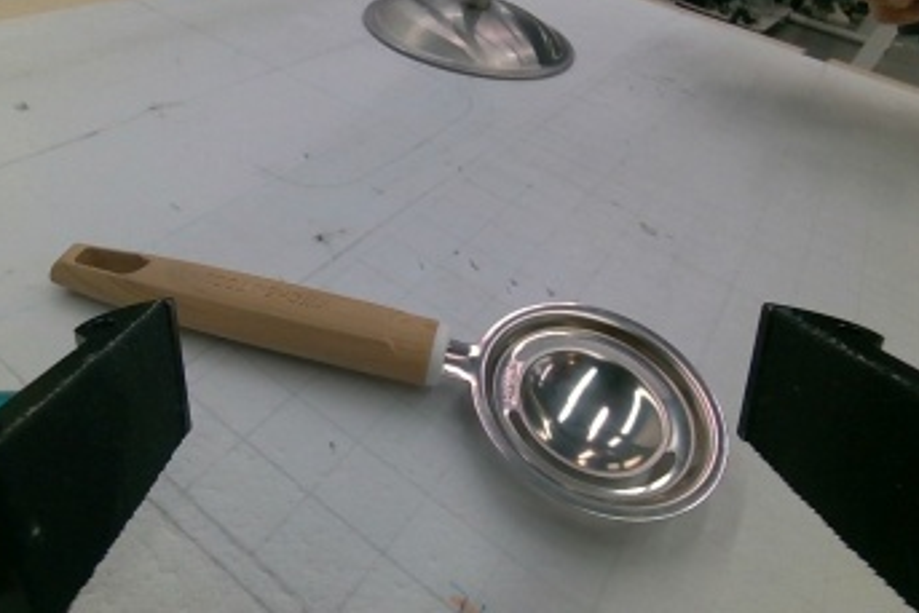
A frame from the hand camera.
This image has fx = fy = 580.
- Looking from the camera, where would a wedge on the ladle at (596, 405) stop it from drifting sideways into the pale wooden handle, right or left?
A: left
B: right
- A
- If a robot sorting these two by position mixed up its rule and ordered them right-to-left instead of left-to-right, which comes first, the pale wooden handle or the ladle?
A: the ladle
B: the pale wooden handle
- A
